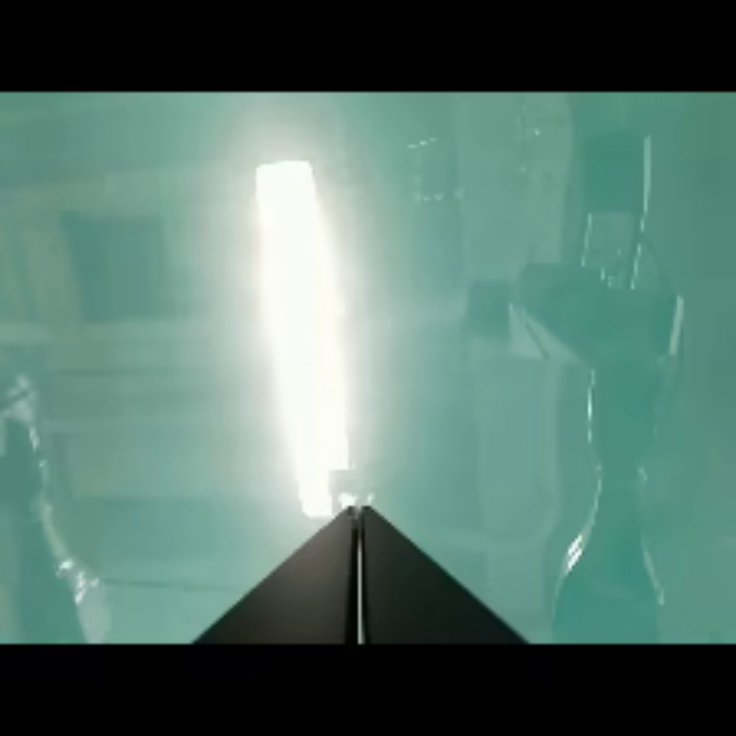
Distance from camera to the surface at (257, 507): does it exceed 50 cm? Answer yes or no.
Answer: no
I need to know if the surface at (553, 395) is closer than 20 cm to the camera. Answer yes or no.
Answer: no
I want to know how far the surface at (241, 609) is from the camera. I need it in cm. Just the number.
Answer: 13.8
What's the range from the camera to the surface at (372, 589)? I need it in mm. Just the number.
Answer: 154
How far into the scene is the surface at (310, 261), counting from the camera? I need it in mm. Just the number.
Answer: 324
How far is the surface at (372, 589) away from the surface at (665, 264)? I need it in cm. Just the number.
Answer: 20.2
